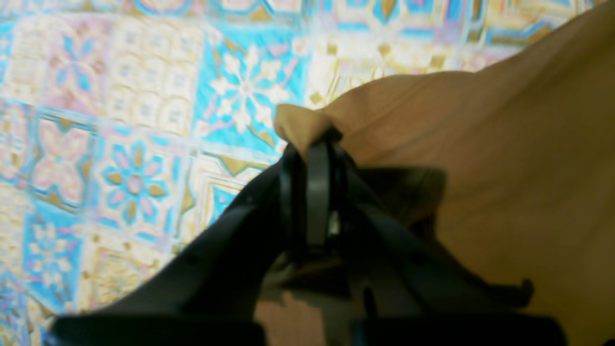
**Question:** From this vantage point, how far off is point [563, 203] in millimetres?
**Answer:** 123

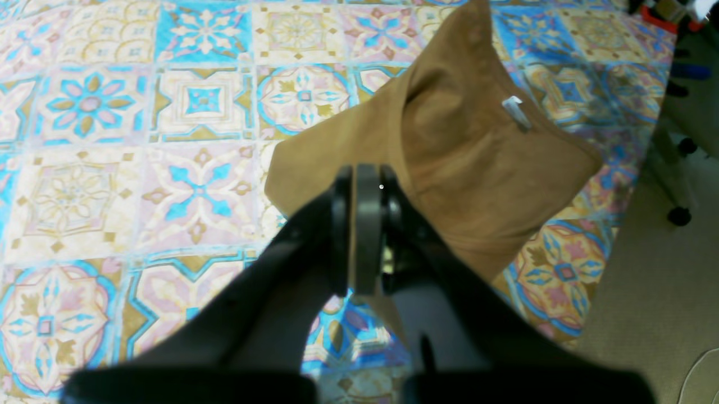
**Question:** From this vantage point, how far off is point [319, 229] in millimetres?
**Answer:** 86

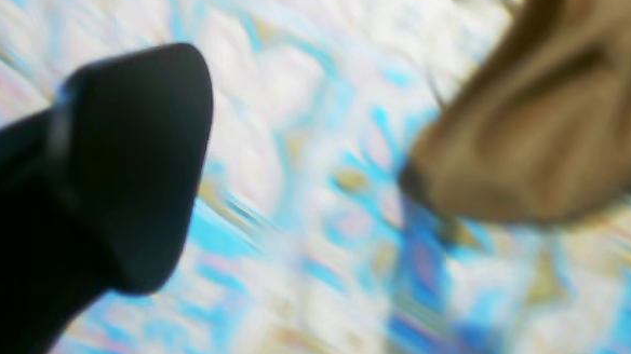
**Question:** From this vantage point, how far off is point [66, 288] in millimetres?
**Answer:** 79

